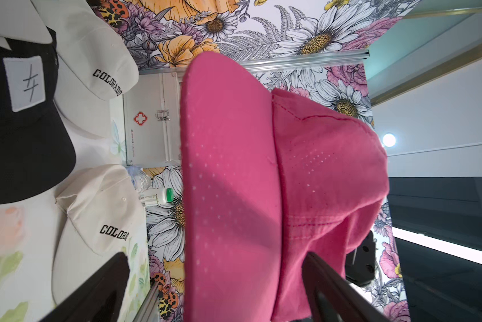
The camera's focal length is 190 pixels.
Forward distance along the gripper's pointing direction, fingertips to the black cap seen at column 12, row 148? 0.126 meters along the approach axis.
Is the target, the black cap seen at column 12, row 148, left or right of where the fingers are? Left for the black cap seen at column 12, row 148.
